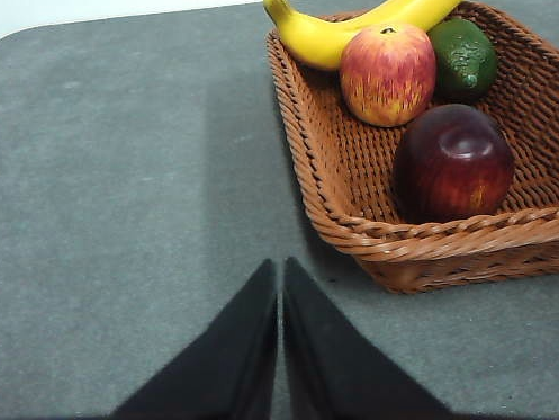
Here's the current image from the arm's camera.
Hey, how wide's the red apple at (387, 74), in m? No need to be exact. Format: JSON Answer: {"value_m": 0.07}
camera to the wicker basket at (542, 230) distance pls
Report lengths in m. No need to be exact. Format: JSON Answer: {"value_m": 0.21}
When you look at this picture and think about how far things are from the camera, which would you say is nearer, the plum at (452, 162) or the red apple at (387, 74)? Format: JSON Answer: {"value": "plum"}
